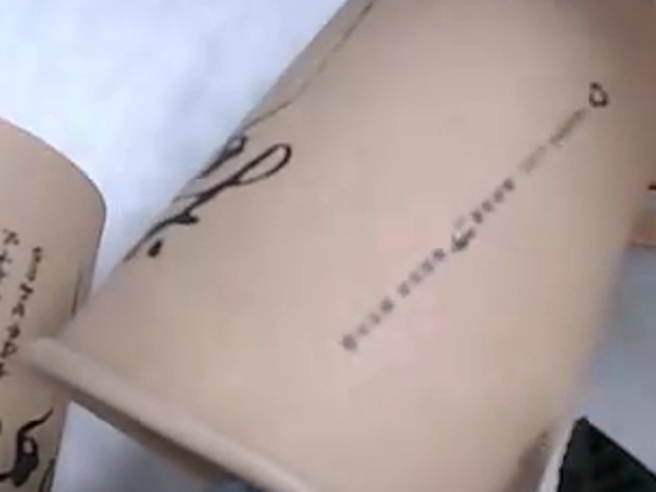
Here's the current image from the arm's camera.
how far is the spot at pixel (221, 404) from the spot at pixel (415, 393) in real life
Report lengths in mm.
21
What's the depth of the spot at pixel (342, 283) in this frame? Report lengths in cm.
10.1
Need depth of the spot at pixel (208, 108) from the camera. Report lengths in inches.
7.1
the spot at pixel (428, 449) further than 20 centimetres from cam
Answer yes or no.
No
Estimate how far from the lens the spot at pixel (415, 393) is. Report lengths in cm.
10.4
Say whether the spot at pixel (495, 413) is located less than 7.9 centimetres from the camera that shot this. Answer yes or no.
No
